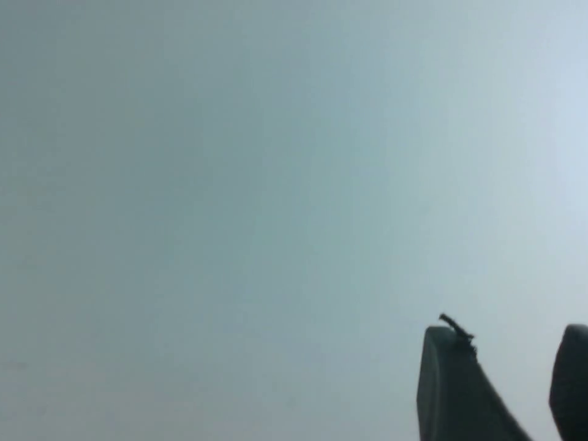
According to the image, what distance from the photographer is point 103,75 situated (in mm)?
337

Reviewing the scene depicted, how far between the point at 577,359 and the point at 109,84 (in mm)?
305

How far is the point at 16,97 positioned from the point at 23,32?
0.127 ft

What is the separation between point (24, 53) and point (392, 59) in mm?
229

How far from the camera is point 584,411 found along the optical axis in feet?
0.33

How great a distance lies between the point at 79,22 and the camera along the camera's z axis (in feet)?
1.10

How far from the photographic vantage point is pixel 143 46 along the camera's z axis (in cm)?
34.2

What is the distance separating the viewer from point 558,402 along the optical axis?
0.361ft

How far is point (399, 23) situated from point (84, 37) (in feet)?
0.66

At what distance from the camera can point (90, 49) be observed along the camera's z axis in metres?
0.34

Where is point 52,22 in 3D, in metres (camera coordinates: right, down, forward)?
(-0.144, -0.118, 0.334)

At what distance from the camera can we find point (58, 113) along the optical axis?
332 mm

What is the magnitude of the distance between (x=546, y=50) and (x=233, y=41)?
0.717 ft

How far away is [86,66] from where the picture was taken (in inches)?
13.22

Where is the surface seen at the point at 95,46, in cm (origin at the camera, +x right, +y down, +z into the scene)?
(-12.0, -10.5, 33.7)

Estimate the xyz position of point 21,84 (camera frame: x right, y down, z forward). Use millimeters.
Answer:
(-161, -80, 330)

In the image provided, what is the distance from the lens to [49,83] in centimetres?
33.2
